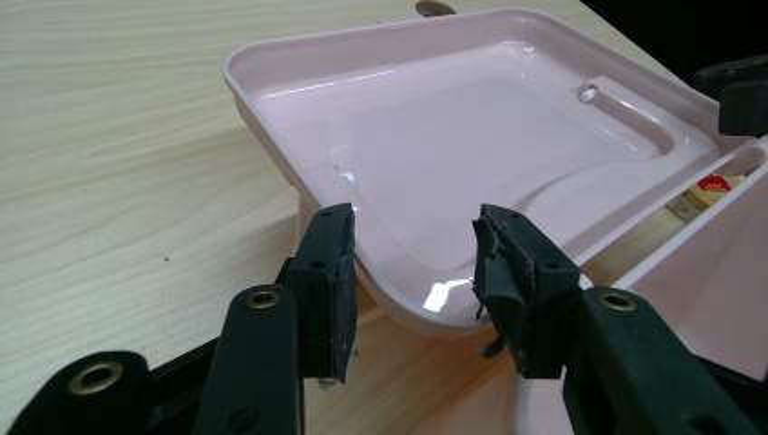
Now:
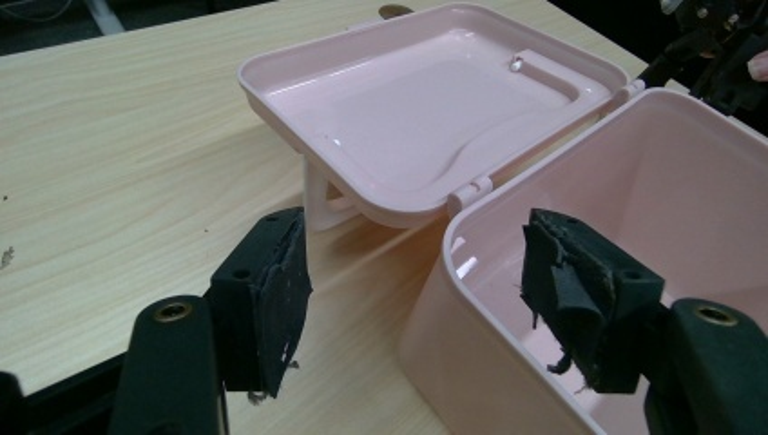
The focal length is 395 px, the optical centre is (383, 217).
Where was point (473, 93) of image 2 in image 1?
[533, 125]
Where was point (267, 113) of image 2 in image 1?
[255, 124]
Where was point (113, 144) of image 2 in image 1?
[68, 129]
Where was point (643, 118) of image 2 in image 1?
[760, 189]
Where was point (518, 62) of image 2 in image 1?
[591, 91]
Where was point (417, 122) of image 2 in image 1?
[459, 158]
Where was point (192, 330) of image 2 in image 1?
on the gripper
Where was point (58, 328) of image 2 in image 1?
out of view
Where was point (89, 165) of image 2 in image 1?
[31, 154]
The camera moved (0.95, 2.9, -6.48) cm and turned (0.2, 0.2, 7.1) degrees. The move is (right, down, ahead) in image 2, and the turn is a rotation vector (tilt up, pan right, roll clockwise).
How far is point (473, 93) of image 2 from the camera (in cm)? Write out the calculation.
Same point in image 1: (533, 125)
Lens distortion: small
With the camera's turn undone = (533, 125) rotated by (-0.2, -0.2, -7.1) degrees = (519, 109)
Parallax in x = 519 - 473 = 46 px
Pixels from centre = 519 - 383 = 136 px
Depth = (focal length * move right - pixels from centre * move ahead) / parallax = (395 * 0.95 - 136 * (-6.48)) / 46 = (375.25 - (-881.28)) / 46 = 1256.53 / 46 = 27.3 cm
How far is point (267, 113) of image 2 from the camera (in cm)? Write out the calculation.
Same point in image 1: (255, 124)
Lens distortion: small
With the camera's turn undone = (255, 124) rotated by (-0.2, -0.2, -7.1) degrees = (243, 142)
Parallax in y = 142 - 113 = 29 px
Pixels from centre = 142 - 217 = -75 px
Depth = (focal length * move down - pixels from centre * move ahead) / parallax = (395 * 2.9 - (-75) * (-6.48)) / 29 = (1145.5 - 486) / 29 = 659.5 / 29 = 22.7 cm
